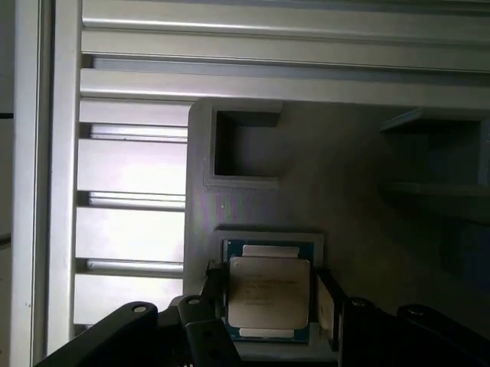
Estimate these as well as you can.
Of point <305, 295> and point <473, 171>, point <305, 295> is lower.
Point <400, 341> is 8.0 cm above the table.
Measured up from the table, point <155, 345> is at 7.8 cm.
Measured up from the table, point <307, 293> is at 2.0 cm.
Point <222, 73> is 0.0 cm above the table.
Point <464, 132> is 3.4 cm above the table.
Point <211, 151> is 4.3 cm above the table.
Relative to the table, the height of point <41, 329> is 0.0 cm.
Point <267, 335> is 1.9 cm above the table.
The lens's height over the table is 17.5 cm.
